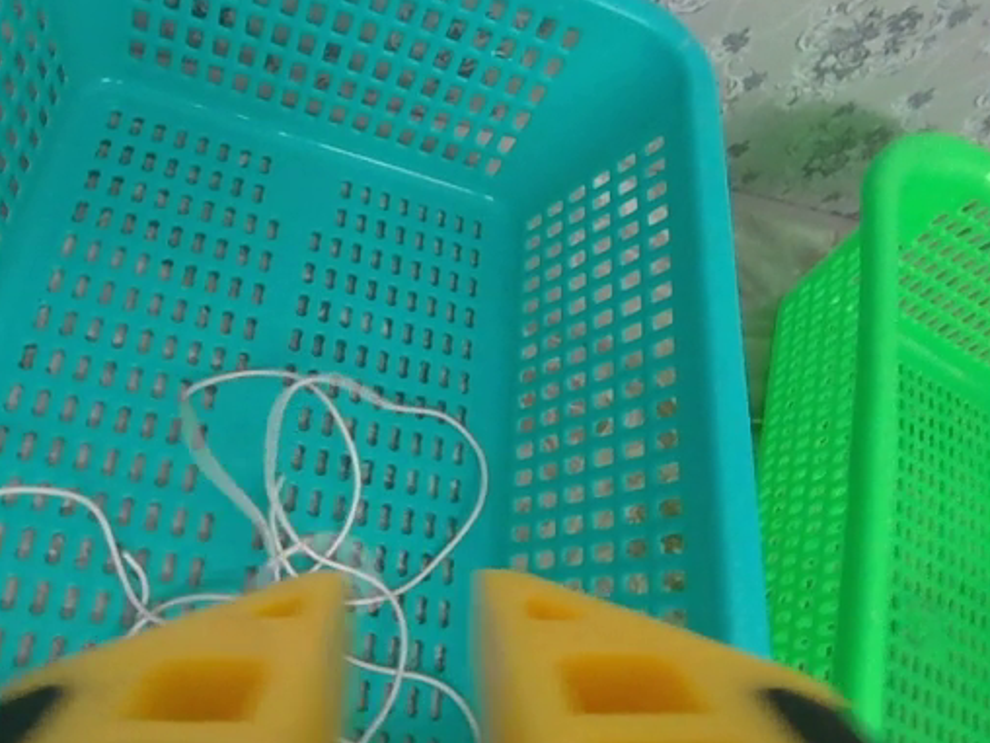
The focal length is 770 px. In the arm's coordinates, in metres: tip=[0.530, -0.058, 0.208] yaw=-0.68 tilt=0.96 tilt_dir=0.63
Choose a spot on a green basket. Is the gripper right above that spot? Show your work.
Green basket: at (887, 509)
Spot straight below the gripper: (221, 673)
Gap right in the picture ≈ 0.198 m
Gap up in the picture ≈ 0.047 m
Picture right, in the arm's axes = (cos(yaw), sin(yaw)) = (cos(-0.68), sin(-0.68)) = (0.778, -0.629)
Picture up, in the arm's axes = (-sin(yaw), cos(yaw)) = (0.629, 0.778)
Move = gap right × picture right + gap up × picture up = 0.198 × (0.778, -0.629) + 0.047 × (0.629, 0.778) = (0.184, -0.088) m
Target = tip + move = (0.530, -0.058) + (0.184, -0.088) = (0.714, -0.146) m
Length of the move = √(0.184² + (-0.088)²) = 0.204 m
Lined up (within 0.02 m)? 0.204 ≥ 0.02, so no
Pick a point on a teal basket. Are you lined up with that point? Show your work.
Teal basket: at (133, 127)
Spot straight below the gripper: (221, 673)
Gap right in the picture ≈ -0.057 m
Gap up in the picture ≈ 0.203 m
Picture right, in the arm's axes = (cos(yaw), sin(yaw)) = (cos(-0.68), sin(-0.68)) = (0.778, -0.629)
Picture up, in the arm's axes = (-sin(yaw), cos(yaw)) = (0.629, 0.778)
Move = gap right × picture right + gap up × picture up = -0.057 × (0.778, -0.629) + 0.203 × (0.629, 0.778) = (0.083, 0.194) m
Target = tip + move = (0.530, -0.058) + (0.083, 0.194) = (0.613, 0.136) m
Length of the move = √(0.083² + 0.194²) = 0.211 m
Lined up (within 0.02 m)? 0.211 ≥ 0.02, so no
